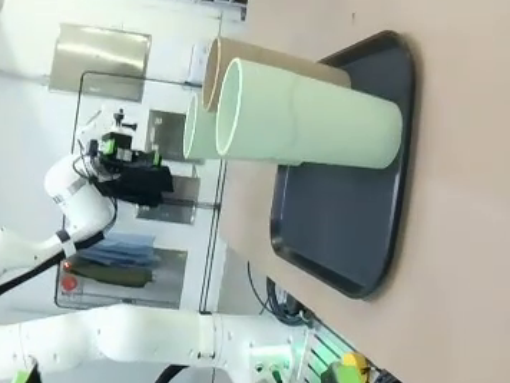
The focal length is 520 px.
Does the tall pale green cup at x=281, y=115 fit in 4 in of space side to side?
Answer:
Yep.
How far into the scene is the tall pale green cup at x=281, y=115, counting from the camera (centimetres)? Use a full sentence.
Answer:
The distance between the lens and the tall pale green cup at x=281, y=115 is 41.3 cm.
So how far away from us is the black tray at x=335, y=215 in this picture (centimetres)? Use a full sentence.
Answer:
Along the camera's viewing axis, the black tray at x=335, y=215 is 56.2 cm out.
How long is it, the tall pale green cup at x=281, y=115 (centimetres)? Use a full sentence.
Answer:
Along its longest axis, the tall pale green cup at x=281, y=115 measures 17.1 cm.
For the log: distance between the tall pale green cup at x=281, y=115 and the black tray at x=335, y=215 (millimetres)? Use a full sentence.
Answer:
The actual distance between the tall pale green cup at x=281, y=115 and the black tray at x=335, y=215 is close to 190 mm.
